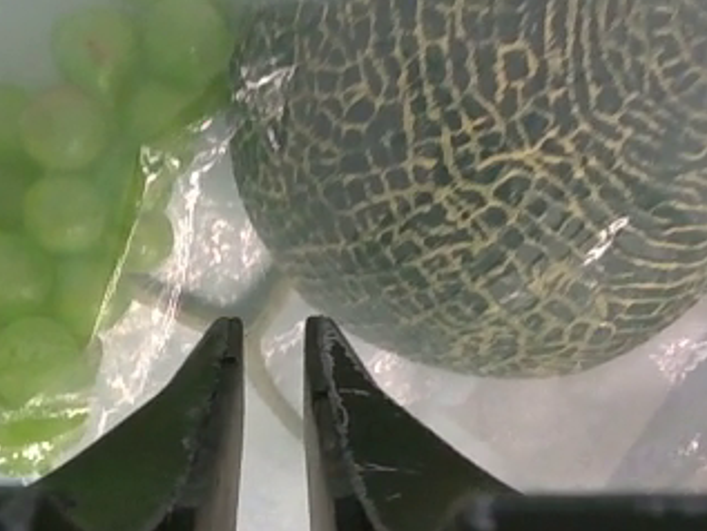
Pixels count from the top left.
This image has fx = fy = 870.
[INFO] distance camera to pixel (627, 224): 13.3 cm
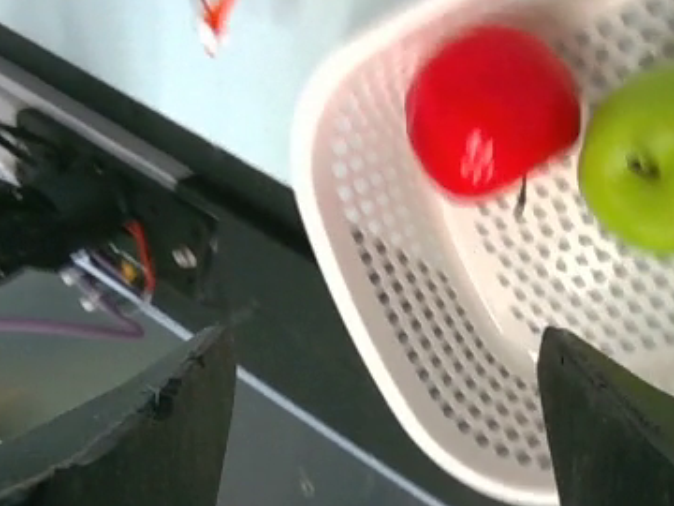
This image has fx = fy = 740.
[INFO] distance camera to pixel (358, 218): 38.0 cm
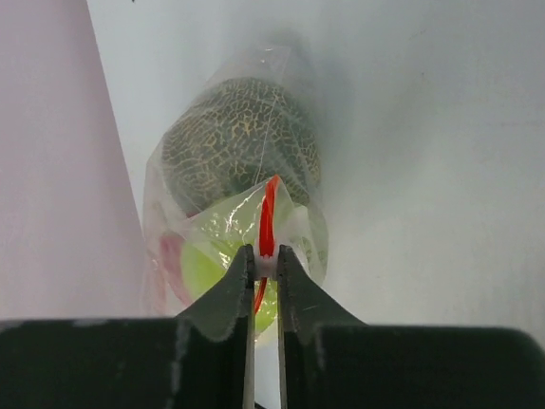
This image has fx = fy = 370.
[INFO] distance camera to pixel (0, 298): 51.1 cm
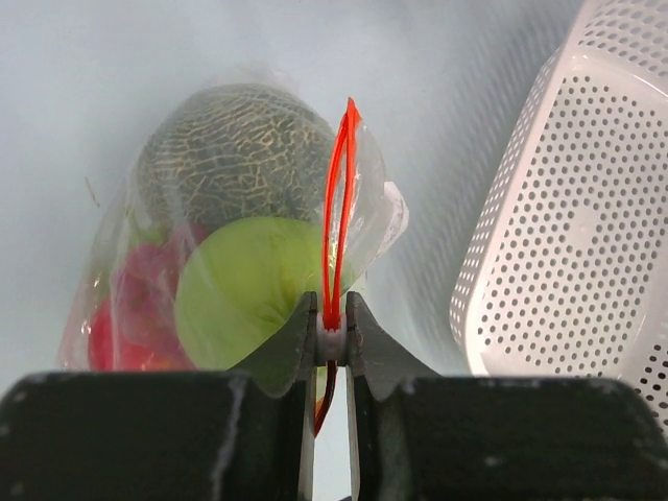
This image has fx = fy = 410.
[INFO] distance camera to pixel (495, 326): 35.9 cm
